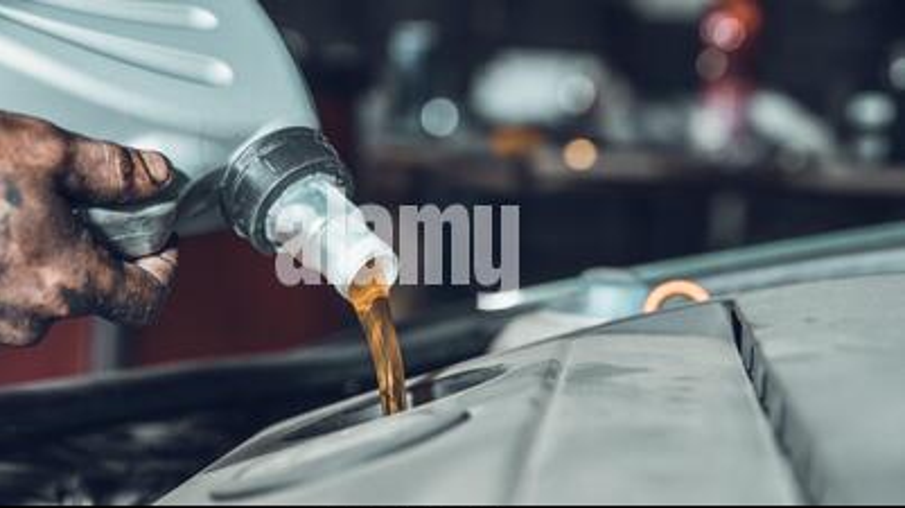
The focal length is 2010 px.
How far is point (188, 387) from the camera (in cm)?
97.2
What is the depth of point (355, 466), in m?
0.684
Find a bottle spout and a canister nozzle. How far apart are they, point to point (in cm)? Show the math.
Bottle spout: at (330, 235), depth ≈ 80.7 cm
Canister nozzle: at (305, 208), depth ≈ 81.5 cm
Offset in the image plane ≈ 1.5 cm
Depth offset = 81.5 - 80.7 = 0.8 cm
Distance = sqrt(offset in the image plane^2 + depth offset^2) = sqrt(1.5^2 + 0.8^2) = 1.7 cm
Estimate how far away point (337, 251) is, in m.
0.805
